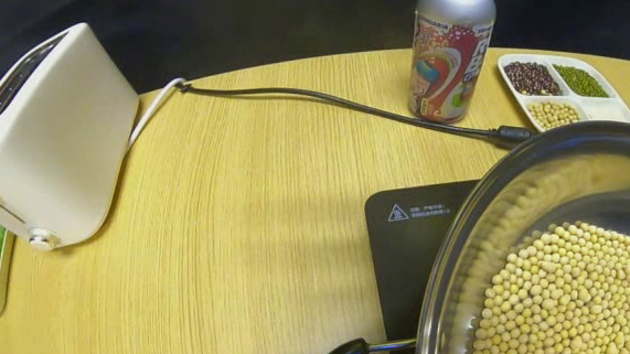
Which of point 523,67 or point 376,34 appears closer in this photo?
point 523,67

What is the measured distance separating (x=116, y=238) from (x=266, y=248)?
162 millimetres

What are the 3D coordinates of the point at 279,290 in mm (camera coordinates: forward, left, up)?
(253, 29, -95)

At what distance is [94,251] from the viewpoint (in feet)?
0.98

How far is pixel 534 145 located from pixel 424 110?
0.18m

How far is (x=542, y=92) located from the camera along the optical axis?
31.1 centimetres

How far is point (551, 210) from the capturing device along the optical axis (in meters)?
0.17

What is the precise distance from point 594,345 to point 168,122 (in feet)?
1.49

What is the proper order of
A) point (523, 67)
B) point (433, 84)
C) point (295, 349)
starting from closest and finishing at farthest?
point (295, 349)
point (433, 84)
point (523, 67)

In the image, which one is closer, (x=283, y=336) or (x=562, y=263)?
(x=562, y=263)

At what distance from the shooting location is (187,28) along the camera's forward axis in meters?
0.42

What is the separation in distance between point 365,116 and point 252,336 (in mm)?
250

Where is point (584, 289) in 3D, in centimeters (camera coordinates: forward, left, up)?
(14.8, -15.1, -6.9)

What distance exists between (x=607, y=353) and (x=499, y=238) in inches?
4.15

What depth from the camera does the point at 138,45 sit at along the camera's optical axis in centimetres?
41.8

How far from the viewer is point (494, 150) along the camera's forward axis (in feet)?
0.98

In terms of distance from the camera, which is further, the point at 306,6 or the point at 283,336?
the point at 306,6

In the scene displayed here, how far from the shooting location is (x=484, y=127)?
1.025 ft

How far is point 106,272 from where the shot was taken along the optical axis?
28.5 cm

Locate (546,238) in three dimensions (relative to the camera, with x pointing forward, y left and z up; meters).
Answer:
(0.170, -0.134, -0.038)

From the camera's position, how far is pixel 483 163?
0.29 metres

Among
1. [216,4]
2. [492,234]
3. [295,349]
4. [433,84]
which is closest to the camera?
[492,234]

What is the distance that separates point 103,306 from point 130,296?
3.6 centimetres
